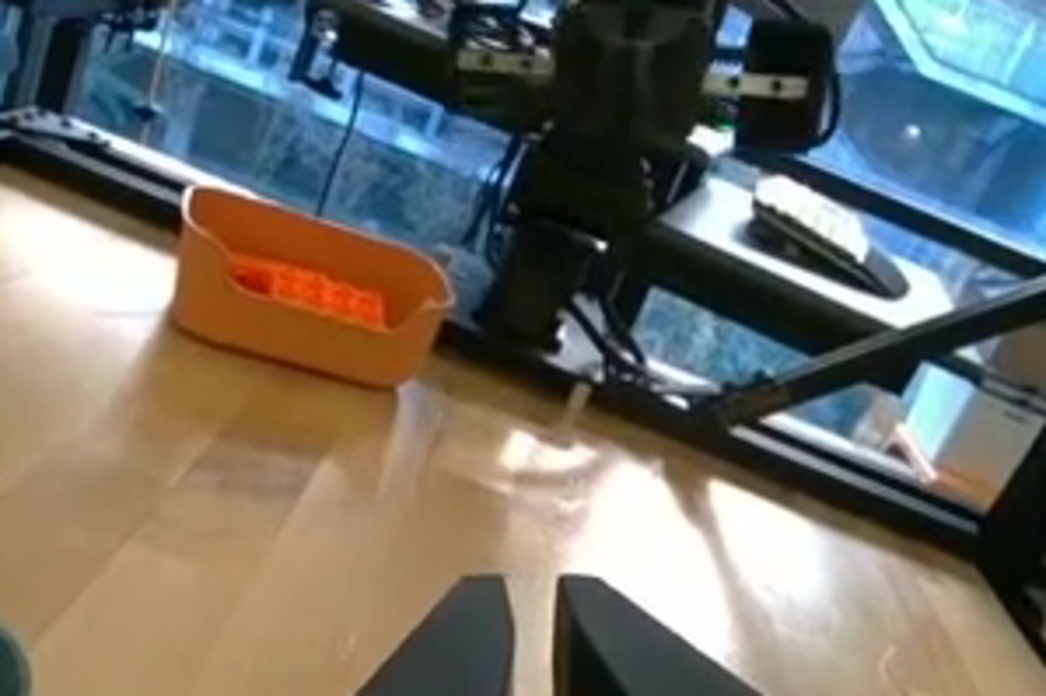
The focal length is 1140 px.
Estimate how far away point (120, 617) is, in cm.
37.1
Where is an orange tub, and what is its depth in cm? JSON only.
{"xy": [313, 348], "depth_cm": 61.0}
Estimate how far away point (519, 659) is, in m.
0.438
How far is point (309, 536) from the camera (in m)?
0.465
